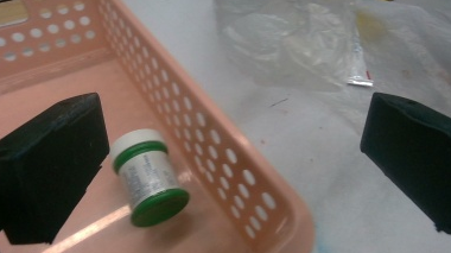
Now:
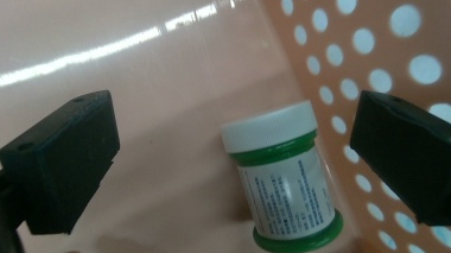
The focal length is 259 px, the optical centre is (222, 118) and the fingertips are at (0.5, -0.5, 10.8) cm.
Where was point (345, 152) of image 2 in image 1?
[196, 160]
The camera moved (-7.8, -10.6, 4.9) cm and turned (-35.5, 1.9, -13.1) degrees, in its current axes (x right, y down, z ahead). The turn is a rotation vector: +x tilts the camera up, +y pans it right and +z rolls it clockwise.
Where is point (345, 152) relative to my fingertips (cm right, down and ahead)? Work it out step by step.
Same point in image 1: (196, 160)
Lens distortion: small
With the camera's turn undone = (196, 160) rotated by (35.5, -1.9, 13.1) degrees = (194, -18)
Shift in y = -18 − 152 = -170 px
Pixels from centre = -18 − 118 = -136 px
Depth = (focal length × move down − pixels from centre × move ahead) ÷ shift = (259 × (-10.6) − (-136) × 4.9) ÷ (-170) = (-2745.4 − (-666.4)) ÷ (-170) = -2079 ÷ (-170) = 12.2 cm
Right of the camera = (x − centre x) × depth ÷ focal length = (345 − 222) × 12.2 ÷ 259 = 5.8 cm
Down from the camera = (y − centre y) × depth ÷ focal length = (152 − 118) × 12.2 ÷ 259 = 1.6 cm
From the fingertips = (right, down, depth) − fingertips = (5.8, 1.6, 12.2) − (0.5, -0.5, 10.8) = (5.3, 2.1, 1.4) cm
Is that point where the fingertips would close? no
